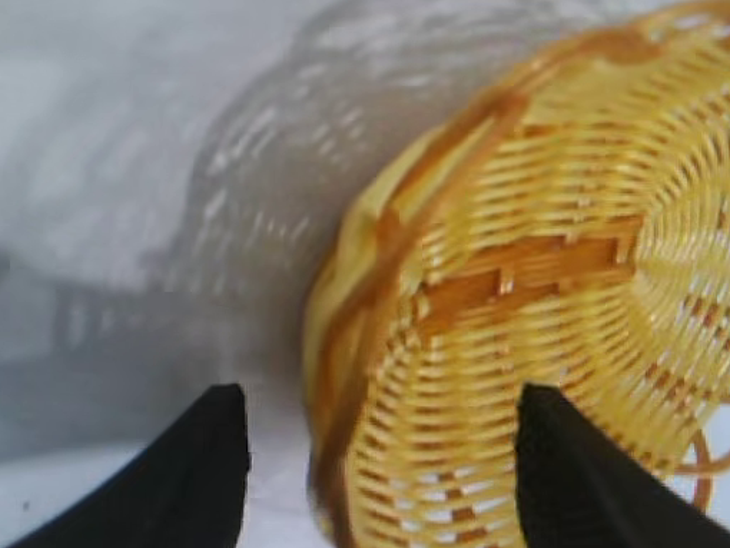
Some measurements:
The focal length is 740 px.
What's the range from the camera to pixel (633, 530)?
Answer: 8.0 cm.
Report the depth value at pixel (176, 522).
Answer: 8.6 cm.
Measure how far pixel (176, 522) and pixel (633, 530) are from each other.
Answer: 5.1 cm.
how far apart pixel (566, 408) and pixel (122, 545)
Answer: 6.6 cm.
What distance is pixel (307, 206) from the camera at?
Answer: 15.8 cm.
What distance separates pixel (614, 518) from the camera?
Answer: 8.2 cm.
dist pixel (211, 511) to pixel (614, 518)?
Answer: 5.2 cm.
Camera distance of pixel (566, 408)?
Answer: 11.2 cm.
